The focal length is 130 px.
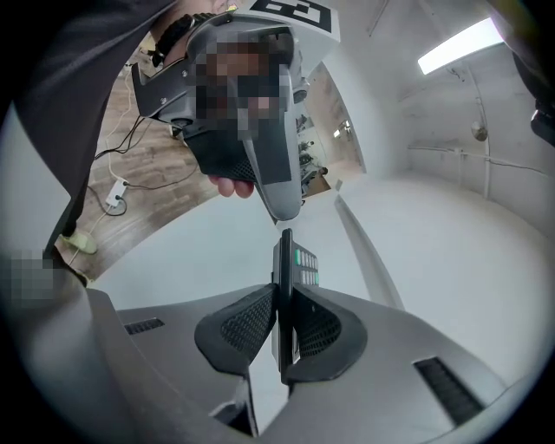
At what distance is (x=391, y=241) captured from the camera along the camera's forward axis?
0.770m

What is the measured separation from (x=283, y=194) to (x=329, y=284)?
3.246 ft

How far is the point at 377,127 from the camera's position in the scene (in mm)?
1427

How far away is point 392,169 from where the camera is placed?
1.640 meters

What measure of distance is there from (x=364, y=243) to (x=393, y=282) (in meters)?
0.527

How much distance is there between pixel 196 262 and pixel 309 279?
404 millimetres

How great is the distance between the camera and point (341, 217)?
1.578m

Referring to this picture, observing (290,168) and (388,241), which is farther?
(388,241)

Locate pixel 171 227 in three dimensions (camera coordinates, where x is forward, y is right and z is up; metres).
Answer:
(0.332, -0.329, -0.023)

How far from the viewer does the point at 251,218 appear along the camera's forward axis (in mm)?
744

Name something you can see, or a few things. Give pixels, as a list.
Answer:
- calculator [308, 267]

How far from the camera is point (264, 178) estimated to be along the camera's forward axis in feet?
0.278

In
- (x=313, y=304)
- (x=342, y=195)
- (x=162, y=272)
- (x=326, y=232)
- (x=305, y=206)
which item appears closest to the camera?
(x=313, y=304)

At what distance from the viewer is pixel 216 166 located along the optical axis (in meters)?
0.114

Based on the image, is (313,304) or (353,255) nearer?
(313,304)

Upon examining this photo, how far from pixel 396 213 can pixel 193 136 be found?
145.1 cm

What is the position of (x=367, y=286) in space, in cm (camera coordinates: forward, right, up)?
(70.6, 56.9, -43.2)

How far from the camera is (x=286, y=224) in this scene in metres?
2.090
